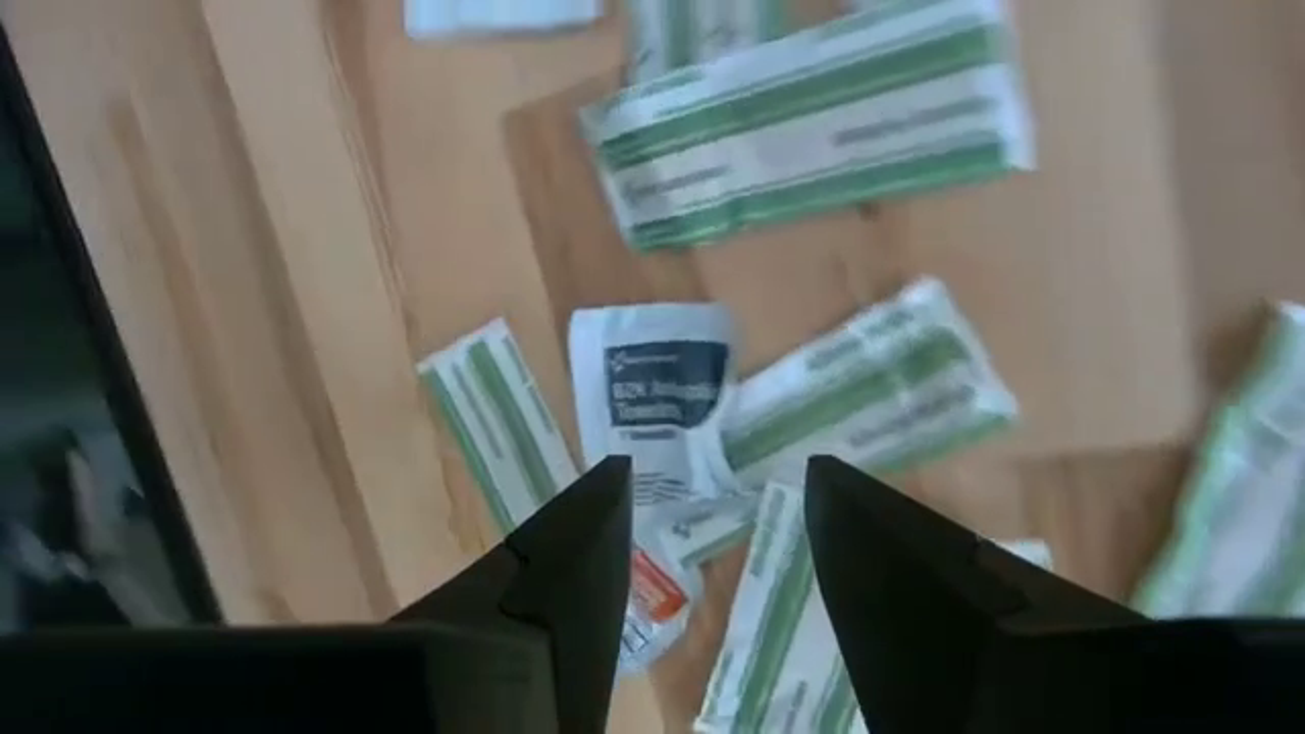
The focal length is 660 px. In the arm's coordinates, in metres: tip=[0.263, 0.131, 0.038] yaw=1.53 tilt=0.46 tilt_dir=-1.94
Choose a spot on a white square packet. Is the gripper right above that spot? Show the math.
White square packet: pixel (653, 392)
Where the gripper would land: (797, 409)
Gap right in the picture ≈ -0.035 m
Gap up in the picture ≈ 0.001 m
Picture right, in the arm's axes = (cos(yaw), sin(yaw)) = (cos(1.53), sin(1.53)) = (0.041, 0.999)
Picture up, in the arm's axes = (-sin(yaw), cos(yaw)) = (-0.999, 0.041)
Move = gap right × picture right + gap up × picture up = -0.035 × (0.041, 0.999) + 0.001 × (-0.999, 0.041) = (-0.002, -0.035) m
New position = tip + move = (0.263, 0.131) + (-0.002, -0.035) = (0.261, 0.096) m
Distance to move = √((-0.002)² + (-0.035)²) = 0.035 m
Lined up (within 0.02 m)? 0.035 ≥ 0.02, so no
